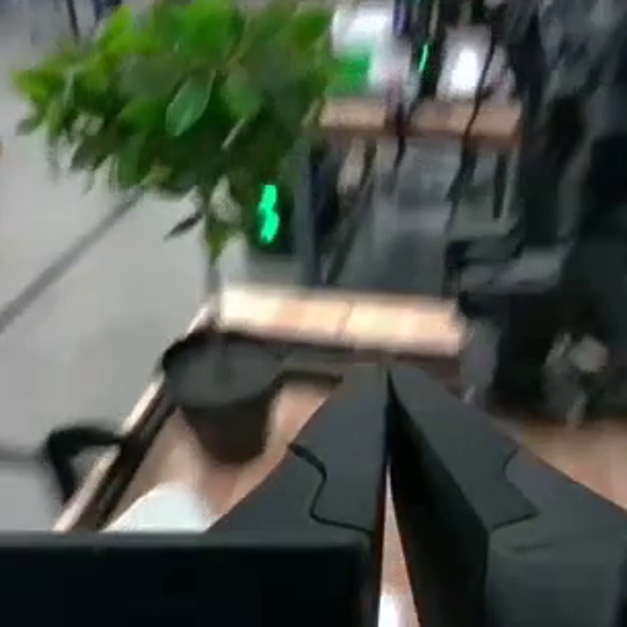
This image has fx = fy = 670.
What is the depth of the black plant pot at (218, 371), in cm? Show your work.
True size ≈ 11.6 cm
Edges: (203, 449), (229, 335)
Apparent size = sqrt((229 - 203)^2 + (449 - 335)^2) = 117 px
Depth = focal length * true size / apparent size = 670 * 11.6 / 117 = 66.4 cm
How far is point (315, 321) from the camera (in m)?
0.863
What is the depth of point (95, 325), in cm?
251.3
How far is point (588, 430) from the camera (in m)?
0.687
